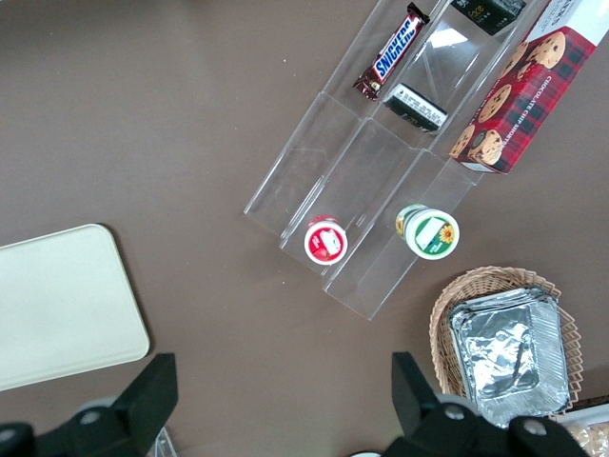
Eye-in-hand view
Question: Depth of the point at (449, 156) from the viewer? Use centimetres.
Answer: 55.7

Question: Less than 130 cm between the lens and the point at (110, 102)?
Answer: Yes.

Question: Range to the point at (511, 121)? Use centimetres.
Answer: 43.8

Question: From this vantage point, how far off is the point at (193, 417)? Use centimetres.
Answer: 68.9

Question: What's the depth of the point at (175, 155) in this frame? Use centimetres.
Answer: 60.4

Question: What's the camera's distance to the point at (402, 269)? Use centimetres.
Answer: 54.4

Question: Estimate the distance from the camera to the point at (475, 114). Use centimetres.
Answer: 53.5

